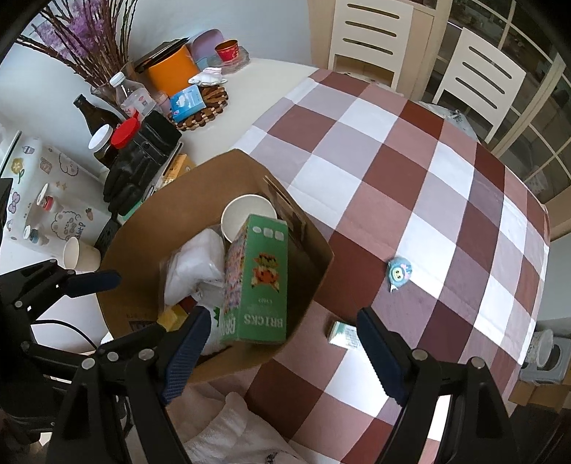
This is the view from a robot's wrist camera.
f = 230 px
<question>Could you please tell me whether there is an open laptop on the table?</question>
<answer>No, there is no open laptop on the table.</answer>
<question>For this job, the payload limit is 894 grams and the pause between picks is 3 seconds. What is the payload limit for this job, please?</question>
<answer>894 grams</answer>
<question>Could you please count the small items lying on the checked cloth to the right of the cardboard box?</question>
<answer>Two small items</answer>
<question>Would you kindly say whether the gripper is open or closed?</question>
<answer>The gripper is open.</answer>
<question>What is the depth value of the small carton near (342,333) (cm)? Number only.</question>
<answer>25.9</answer>
